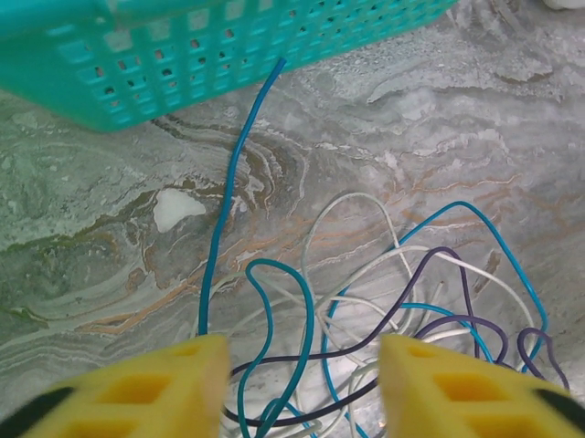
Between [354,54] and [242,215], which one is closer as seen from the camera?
[242,215]

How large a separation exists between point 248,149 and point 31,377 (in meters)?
0.124

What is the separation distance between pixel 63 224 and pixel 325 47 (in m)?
0.137

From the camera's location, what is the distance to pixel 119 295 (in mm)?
143

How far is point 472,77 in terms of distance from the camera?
198 millimetres

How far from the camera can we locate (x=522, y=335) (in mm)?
164

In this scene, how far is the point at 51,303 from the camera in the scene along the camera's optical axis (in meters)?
0.139

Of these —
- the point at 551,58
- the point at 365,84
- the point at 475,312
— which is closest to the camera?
the point at 475,312

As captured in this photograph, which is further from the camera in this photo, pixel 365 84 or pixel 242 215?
pixel 365 84

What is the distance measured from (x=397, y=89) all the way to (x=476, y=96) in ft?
0.153

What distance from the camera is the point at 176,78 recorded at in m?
0.127

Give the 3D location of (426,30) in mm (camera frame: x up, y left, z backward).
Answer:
(107, -73, -201)

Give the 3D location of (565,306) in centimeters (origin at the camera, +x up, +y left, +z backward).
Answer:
(-4.2, -13.1, -17.3)

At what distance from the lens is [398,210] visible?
0.172 meters

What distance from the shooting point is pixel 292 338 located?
15.0cm

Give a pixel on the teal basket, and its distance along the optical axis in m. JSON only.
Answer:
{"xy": [183, 64], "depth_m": 0.118}

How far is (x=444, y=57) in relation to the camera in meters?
0.198

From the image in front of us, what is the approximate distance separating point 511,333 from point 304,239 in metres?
0.106
